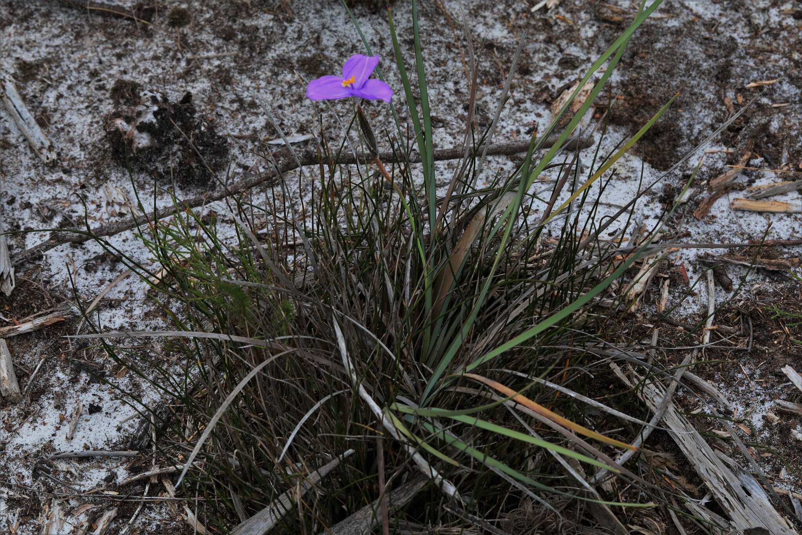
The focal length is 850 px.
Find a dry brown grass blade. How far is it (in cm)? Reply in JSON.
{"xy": [548, 413], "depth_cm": 51.3}
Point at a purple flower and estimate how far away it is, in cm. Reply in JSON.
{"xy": [351, 82], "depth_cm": 51.9}
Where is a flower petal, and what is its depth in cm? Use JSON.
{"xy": [327, 88], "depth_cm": 51.7}
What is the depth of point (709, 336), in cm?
72.2
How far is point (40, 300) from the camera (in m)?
0.753
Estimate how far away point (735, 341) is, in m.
0.720
